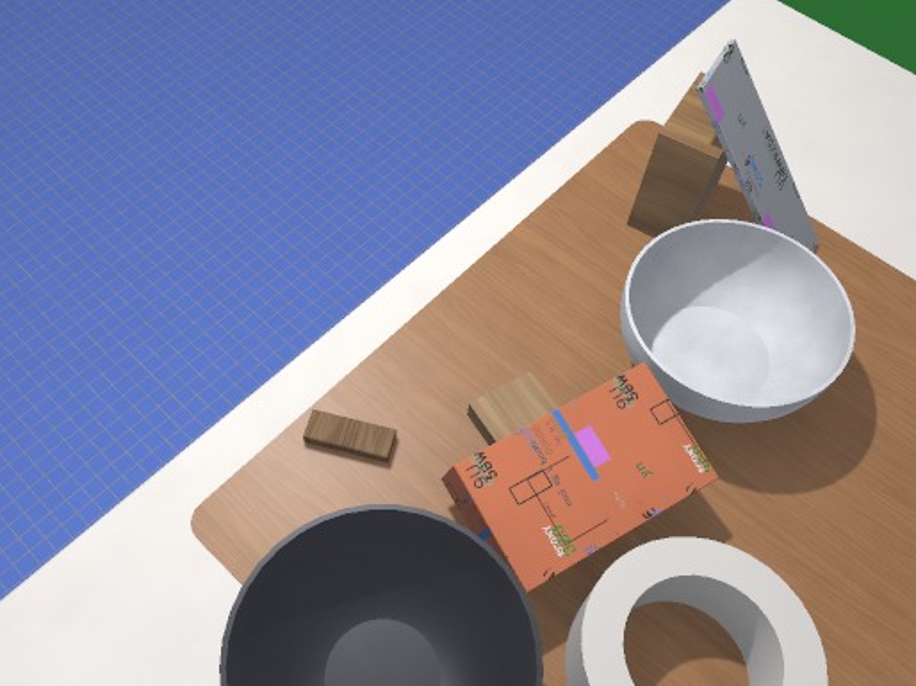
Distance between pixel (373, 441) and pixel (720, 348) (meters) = 0.229 m
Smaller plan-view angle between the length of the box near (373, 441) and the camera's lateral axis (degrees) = 13°
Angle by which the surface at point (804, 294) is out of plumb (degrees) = 19°
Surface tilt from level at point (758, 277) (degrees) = 59°
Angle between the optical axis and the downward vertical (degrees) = 32°
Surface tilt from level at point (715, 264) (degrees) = 59°
